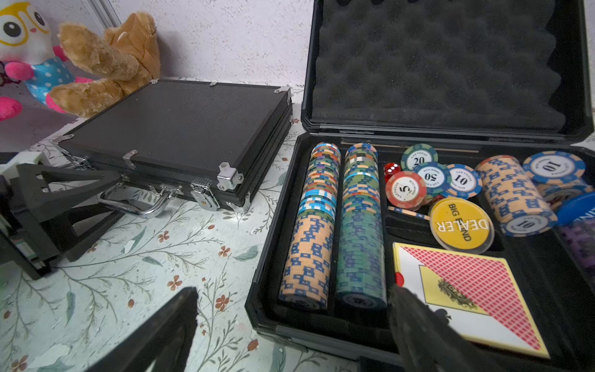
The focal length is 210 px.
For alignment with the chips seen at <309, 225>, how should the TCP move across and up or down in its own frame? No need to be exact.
right 1 centimetre and down 3 centimetres
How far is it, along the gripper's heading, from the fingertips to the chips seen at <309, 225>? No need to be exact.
about 9 centimetres
